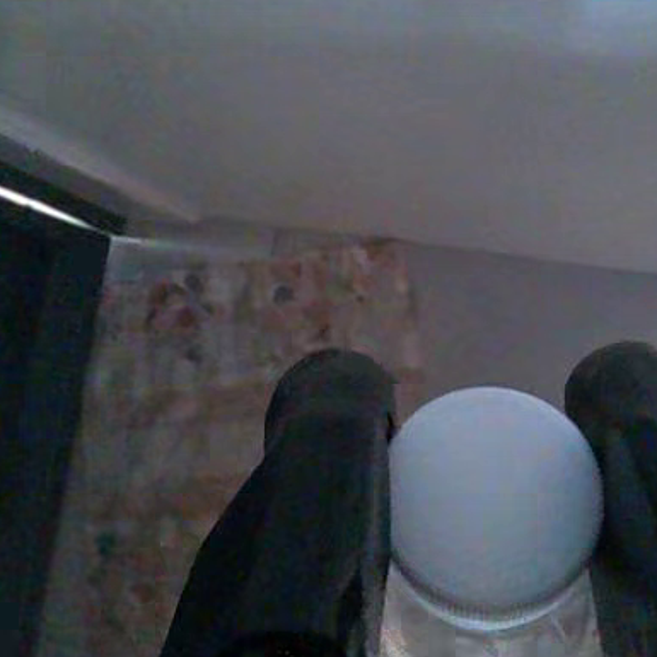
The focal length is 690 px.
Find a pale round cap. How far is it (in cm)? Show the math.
Pixel: (494, 475)
Edges: (492, 387), (500, 612)
Size in pixels = sqrt((500 - 492)**2 + (612 - 387)**2) = 225 px
Real size ~ 2.6 cm
Depth = focal length * real size / size in pixels = 690 * 2.6 / 225 = 8.0 cm
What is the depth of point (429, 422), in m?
0.084
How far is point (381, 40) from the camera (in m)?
0.284
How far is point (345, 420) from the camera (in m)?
0.077
